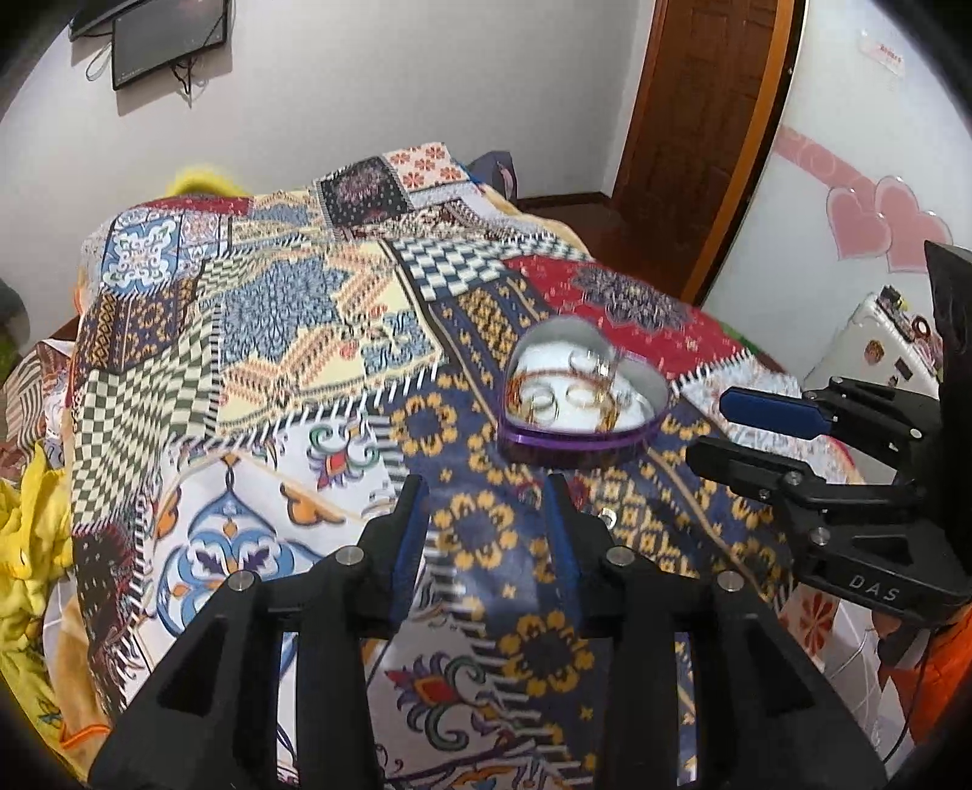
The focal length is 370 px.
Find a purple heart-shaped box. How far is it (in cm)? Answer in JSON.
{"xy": [638, 425], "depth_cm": 18.1}
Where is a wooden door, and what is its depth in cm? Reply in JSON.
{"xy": [698, 122], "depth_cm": 120.5}
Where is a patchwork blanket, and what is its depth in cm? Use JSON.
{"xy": [291, 316], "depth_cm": 26.2}
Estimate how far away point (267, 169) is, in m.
0.952
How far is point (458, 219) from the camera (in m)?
0.559
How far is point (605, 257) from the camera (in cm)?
161.9
